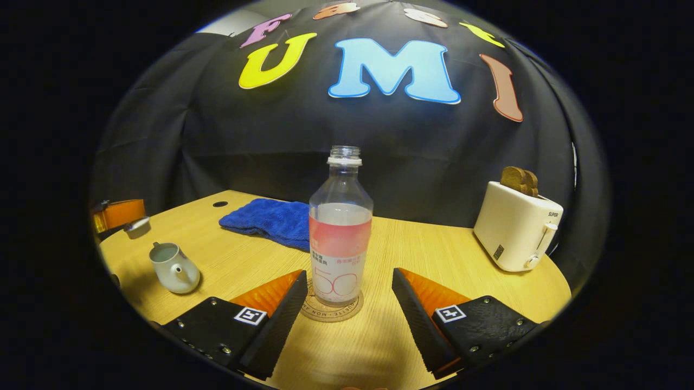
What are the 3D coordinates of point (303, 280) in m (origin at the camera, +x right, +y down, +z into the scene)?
(-0.037, 0.078, 0.128)

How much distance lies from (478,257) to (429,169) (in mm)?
253

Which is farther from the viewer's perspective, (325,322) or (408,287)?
(325,322)

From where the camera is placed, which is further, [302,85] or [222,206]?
[222,206]

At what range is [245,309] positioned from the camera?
0.06m

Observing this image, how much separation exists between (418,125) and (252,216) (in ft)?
1.44

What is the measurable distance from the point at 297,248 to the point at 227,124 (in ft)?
1.92

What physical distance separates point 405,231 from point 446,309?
0.33 m

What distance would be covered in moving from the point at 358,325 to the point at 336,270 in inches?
3.40

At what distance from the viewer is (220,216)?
1.242 ft

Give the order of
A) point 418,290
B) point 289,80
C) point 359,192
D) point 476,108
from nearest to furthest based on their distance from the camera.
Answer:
1. point 418,290
2. point 359,192
3. point 476,108
4. point 289,80

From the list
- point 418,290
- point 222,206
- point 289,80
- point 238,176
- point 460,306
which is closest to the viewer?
point 460,306

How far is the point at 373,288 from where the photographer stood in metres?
0.20

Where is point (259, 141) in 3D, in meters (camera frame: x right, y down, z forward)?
(-0.288, -0.214, 0.483)

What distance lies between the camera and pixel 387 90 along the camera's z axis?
33.7 centimetres

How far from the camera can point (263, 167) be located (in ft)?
1.68

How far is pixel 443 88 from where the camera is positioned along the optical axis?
0.29 meters

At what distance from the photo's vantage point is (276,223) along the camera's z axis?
0.32 m

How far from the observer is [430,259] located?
0.27 metres

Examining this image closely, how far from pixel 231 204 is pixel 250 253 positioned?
0.32m

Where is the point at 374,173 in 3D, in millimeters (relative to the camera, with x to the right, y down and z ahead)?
(66, -73, 420)

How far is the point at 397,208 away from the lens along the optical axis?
0.43m
